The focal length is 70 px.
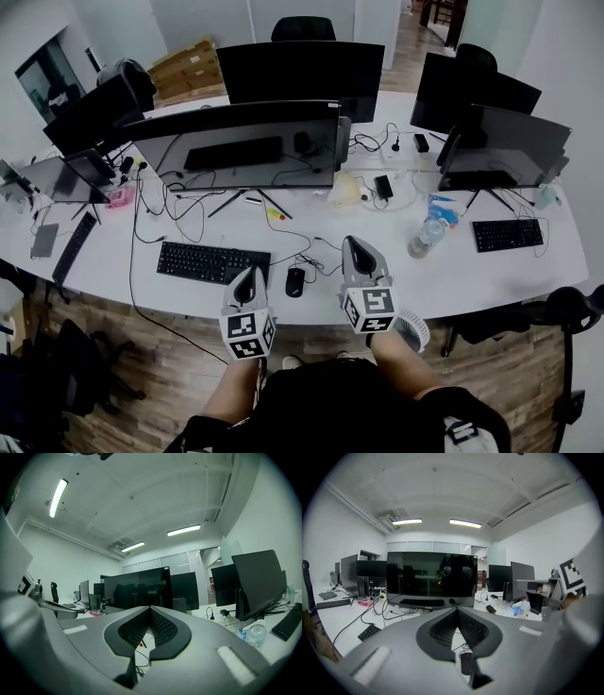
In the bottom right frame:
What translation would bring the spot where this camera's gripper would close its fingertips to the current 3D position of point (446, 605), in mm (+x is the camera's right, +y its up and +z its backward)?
(-55, -152, -323)

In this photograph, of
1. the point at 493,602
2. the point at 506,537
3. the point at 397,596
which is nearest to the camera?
the point at 397,596

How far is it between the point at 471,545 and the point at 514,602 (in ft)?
9.138

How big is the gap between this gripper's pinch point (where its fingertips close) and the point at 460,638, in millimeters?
343

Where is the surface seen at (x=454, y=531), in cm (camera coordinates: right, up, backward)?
(1.1, 181.1, -279.6)

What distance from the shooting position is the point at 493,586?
2.789 feet

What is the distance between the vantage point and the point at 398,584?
1.258 ft

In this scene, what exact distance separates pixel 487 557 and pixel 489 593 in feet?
8.538

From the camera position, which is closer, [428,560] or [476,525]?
[428,560]

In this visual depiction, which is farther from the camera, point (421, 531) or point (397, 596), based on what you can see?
point (421, 531)

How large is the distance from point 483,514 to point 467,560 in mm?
3226

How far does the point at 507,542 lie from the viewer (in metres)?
2.306

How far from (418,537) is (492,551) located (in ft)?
10.758

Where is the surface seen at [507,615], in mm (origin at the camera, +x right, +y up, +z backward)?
(450, -350, -458)

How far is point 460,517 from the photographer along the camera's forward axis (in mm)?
2660

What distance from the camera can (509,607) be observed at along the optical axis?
19.93 inches

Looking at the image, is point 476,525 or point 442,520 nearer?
point 476,525

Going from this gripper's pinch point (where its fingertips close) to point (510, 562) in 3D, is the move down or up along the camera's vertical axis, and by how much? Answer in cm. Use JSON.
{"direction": "up", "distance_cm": 44.2}

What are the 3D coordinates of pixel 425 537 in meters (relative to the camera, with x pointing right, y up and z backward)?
(-1.158, 1.470, -2.654)

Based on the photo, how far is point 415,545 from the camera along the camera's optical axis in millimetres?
2612

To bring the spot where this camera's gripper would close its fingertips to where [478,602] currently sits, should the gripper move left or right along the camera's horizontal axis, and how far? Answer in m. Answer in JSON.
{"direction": "right", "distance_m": 0.259}

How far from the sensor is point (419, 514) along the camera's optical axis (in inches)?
94.45

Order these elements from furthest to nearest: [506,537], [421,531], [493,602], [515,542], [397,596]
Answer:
[421,531]
[506,537]
[515,542]
[493,602]
[397,596]

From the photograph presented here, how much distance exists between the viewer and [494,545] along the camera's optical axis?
2.804m

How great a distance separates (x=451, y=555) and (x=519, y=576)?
0.693m

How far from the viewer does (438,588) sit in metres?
0.417

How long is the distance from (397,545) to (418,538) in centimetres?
97.7
